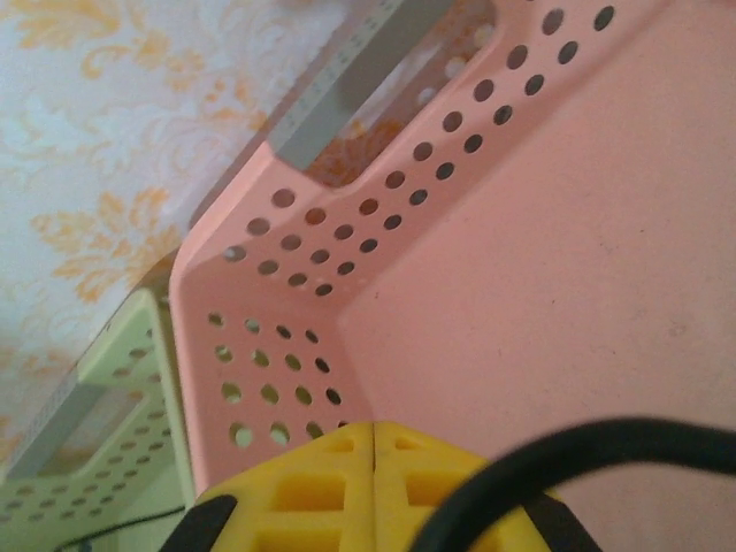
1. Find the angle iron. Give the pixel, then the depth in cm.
can't see any angle iron
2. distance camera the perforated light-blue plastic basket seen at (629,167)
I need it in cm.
perforated light-blue plastic basket not found
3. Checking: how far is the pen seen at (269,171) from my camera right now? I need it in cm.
pen not found
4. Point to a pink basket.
(552,230)
